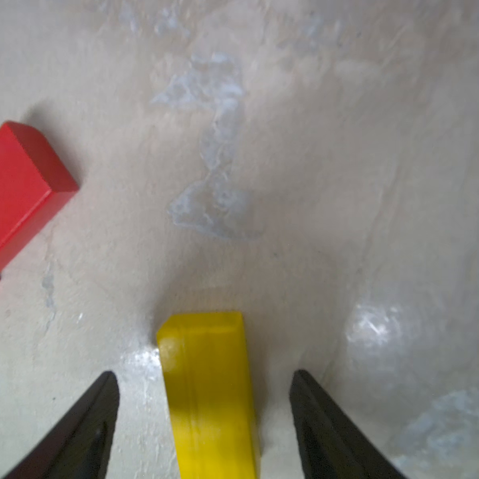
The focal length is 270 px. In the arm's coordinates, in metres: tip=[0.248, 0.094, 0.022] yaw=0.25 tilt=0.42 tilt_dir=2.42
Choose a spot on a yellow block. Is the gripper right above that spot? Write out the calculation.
Yellow block: pixel (209, 393)
Going straight down, the gripper lands at: (206, 391)
Offset right in the picture ≈ 0.001 m
Offset up in the picture ≈ 0.000 m
Picture right, in the arm's axes = (cos(yaw), sin(yaw)) = (cos(0.25), sin(0.25)) = (0.969, 0.247)
Picture up, in the arm's axes = (-sin(yaw), cos(yaw)) = (-0.247, 0.969)
Move = offset right * picture right + offset up * picture up = 0.001 * (0.969, 0.247) + 0.000 * (-0.247, 0.969) = (0.001, 0.000) m
Goal = tip + move = (0.248, 0.094) + (0.001, 0.000) = (0.249, 0.094) m
Length of the move = sqrt(0.001^2 + 0.000^2) = 0.001 m
Lined up (within 0.02 m)? 0.001 < 0.02, so yes
